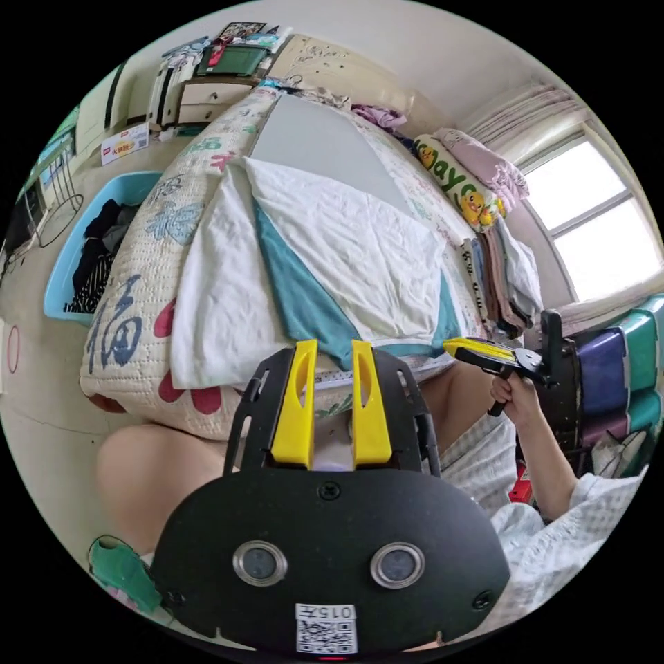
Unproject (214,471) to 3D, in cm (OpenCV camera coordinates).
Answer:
(-10.8, 11.8, 12.8)

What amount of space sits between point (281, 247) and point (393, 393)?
187mm

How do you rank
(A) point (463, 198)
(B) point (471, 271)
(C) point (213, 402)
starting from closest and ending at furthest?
(C) point (213, 402) < (B) point (471, 271) < (A) point (463, 198)

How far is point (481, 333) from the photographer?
486 mm

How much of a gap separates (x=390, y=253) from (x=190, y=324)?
29.5 centimetres

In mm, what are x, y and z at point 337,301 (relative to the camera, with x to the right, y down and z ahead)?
(2, -40, 212)

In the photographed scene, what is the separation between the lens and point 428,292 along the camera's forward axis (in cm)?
32.5

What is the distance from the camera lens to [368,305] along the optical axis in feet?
0.763

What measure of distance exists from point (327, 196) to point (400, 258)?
0.159m

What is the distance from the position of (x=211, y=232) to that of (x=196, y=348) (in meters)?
0.130

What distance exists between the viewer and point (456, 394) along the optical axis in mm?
346

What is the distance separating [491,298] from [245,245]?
0.717m

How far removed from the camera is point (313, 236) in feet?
0.720

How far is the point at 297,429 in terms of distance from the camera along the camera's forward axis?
2.72 inches

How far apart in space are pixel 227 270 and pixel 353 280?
145mm

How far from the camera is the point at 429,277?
347 mm

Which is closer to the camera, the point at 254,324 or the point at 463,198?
the point at 254,324

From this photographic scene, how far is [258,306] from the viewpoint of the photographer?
0.568ft

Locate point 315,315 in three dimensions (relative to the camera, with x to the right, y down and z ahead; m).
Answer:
(-0.020, -0.023, 0.193)

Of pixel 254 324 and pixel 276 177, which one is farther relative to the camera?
pixel 276 177

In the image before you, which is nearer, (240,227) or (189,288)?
(189,288)

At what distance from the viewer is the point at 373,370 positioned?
0.096m

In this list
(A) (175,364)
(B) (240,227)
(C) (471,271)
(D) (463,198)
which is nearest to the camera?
(A) (175,364)
